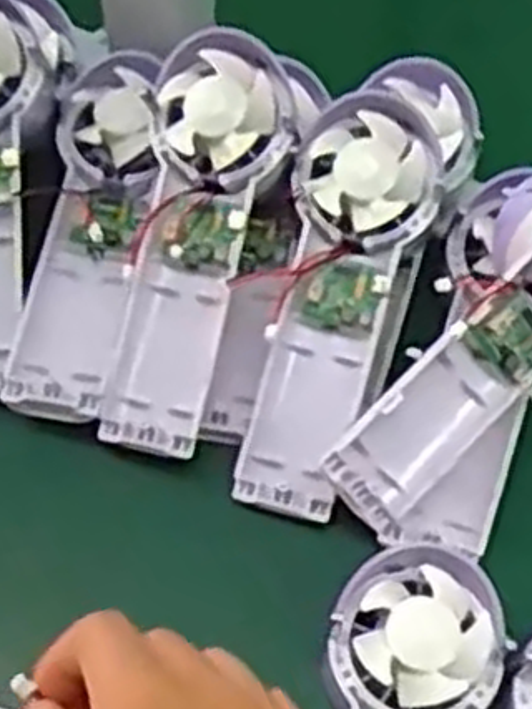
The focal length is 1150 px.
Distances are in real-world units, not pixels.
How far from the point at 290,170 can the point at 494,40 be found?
32.3 cm

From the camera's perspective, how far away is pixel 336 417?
1.569 ft

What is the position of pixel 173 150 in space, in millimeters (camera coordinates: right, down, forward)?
(-39, -86, 485)

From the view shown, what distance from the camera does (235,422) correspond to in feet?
1.582

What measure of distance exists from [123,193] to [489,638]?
0.247m

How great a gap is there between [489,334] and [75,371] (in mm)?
170

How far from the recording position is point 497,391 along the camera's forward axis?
18.21 inches

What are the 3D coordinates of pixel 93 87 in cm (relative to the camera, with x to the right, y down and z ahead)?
(-8.0, -12.5, 53.8)

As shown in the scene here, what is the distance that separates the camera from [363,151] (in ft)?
1.552

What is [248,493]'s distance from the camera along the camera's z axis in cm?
46.9

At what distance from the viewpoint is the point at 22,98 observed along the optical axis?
493mm

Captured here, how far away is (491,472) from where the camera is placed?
18.54 inches

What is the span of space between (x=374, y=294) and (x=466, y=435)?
6.9cm

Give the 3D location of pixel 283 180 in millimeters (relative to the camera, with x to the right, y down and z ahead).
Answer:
(8, -75, 493)

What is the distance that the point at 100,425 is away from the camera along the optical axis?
47.1 centimetres

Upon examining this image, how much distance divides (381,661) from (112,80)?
0.947ft

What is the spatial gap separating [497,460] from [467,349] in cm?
4.9

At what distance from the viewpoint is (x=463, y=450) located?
0.461 meters
